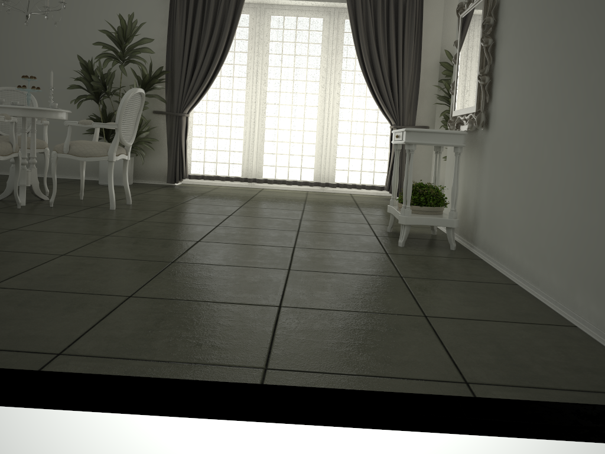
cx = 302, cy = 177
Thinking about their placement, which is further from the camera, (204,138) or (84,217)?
(204,138)

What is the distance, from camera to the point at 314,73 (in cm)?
681

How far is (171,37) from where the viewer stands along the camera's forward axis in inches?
264

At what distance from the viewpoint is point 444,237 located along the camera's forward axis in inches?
159

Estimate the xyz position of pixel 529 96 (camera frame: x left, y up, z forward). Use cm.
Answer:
(-120, 43, 277)

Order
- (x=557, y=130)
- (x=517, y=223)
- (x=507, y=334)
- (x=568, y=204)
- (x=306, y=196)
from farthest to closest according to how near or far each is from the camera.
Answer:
(x=306, y=196), (x=517, y=223), (x=557, y=130), (x=568, y=204), (x=507, y=334)

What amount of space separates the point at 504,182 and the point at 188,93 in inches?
179

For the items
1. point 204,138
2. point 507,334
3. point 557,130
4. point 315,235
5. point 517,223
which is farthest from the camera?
point 204,138

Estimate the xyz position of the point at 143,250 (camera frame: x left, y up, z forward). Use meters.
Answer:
(0.91, -0.42, 2.98)

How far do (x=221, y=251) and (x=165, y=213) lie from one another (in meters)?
1.51

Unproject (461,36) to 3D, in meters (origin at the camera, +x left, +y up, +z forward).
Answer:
(-1.21, 1.07, 3.98)

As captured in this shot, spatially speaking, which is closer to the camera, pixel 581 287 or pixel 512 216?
pixel 581 287

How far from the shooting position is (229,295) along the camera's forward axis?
2.23 meters

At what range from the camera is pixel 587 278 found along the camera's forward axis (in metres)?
2.08

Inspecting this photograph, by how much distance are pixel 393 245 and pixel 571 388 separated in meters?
2.06

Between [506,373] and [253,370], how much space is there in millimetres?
771

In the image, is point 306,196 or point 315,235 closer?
point 315,235

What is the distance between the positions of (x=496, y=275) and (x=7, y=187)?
13.4ft

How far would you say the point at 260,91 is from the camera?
6862 mm

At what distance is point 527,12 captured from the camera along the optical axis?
113 inches

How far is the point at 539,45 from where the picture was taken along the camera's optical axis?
268 centimetres

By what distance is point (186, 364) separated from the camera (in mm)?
1528

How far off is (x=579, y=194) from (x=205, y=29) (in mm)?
5436
